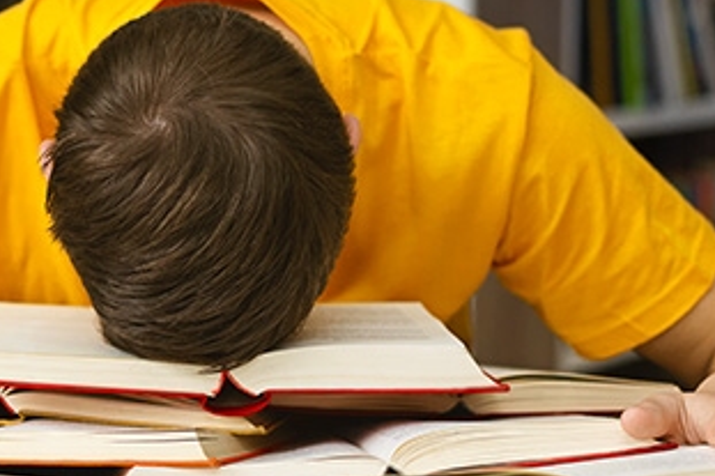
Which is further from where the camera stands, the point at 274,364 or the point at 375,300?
the point at 375,300

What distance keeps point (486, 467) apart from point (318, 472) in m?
0.08

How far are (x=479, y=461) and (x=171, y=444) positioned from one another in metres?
0.16

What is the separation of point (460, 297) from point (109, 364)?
55 cm

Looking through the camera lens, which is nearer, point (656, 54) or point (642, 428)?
point (642, 428)

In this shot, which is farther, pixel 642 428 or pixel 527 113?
pixel 527 113

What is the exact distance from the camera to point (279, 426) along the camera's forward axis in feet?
3.40

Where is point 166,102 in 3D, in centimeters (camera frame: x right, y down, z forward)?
(-10, -7, 104)

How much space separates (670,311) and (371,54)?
304mm

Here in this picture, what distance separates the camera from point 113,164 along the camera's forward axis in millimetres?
1019

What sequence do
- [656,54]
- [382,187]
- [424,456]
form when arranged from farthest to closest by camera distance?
1. [656,54]
2. [382,187]
3. [424,456]

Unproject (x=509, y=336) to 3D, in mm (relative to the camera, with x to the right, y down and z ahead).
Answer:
(224, 147, 2866)

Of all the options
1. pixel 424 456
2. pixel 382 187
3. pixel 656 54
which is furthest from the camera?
pixel 656 54

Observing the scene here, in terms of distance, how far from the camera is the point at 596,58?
11.2 ft

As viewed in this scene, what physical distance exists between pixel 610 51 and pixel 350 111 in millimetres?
2072

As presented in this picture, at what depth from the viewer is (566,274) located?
152 centimetres

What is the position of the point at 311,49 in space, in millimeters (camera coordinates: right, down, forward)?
(-34, -142, 1432)

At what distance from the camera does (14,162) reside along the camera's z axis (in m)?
1.42

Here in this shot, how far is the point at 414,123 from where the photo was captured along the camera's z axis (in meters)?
1.46

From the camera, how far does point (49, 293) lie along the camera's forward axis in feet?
4.79

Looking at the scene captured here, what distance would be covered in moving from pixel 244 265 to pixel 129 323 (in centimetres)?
7

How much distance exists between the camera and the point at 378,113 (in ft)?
4.78

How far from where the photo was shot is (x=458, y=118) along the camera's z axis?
1.47m
